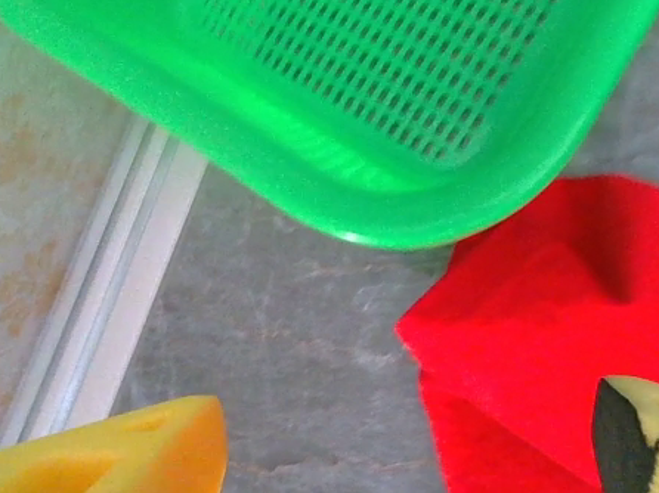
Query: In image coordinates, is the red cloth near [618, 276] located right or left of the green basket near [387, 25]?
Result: right
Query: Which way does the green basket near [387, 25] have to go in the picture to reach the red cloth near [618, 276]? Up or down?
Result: down
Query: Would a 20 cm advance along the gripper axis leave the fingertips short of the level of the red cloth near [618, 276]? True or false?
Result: False.
